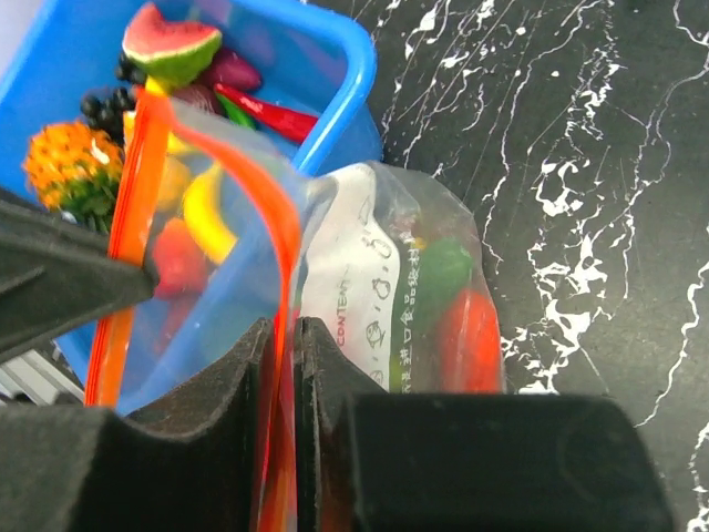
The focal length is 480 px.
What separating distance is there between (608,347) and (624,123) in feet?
0.503

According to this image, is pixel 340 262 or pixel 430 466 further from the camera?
pixel 340 262

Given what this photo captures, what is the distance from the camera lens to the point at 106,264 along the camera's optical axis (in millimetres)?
155

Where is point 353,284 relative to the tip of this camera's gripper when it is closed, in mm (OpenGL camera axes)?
(22, 12, -23)

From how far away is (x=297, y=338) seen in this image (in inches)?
5.13

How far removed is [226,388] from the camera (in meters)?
0.088

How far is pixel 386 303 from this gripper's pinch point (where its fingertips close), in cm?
4.4

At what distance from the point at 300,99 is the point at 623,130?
263 mm

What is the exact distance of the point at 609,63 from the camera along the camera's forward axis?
0.358m

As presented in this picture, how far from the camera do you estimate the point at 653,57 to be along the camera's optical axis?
1.140 ft

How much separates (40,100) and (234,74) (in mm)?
219

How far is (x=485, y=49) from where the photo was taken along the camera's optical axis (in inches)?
15.64

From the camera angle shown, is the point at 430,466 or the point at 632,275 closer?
the point at 430,466

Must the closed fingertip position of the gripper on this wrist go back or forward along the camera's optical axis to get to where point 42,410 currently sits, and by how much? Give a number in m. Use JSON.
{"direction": "back", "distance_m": 0.116}

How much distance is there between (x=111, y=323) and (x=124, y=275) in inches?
0.94

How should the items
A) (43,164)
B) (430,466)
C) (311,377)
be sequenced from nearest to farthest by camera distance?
(430,466) < (311,377) < (43,164)

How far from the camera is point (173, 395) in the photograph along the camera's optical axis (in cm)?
8.5

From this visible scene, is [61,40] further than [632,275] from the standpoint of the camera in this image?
Yes

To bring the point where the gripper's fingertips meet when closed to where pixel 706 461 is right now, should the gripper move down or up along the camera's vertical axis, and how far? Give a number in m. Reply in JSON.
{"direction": "down", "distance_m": 0.094}

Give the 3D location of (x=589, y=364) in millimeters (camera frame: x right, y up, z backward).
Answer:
(151, -64, -324)

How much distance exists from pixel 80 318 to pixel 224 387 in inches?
4.02

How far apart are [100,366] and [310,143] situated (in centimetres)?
17.7

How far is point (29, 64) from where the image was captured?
1.507 feet

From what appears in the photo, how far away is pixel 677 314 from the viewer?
311 mm

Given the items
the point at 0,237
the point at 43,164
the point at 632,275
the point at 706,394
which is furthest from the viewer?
the point at 43,164

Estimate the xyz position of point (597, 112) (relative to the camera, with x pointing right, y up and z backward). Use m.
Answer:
(0.170, 0.108, -0.354)

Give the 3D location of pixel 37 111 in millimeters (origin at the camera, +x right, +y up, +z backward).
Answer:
(-340, 166, -482)
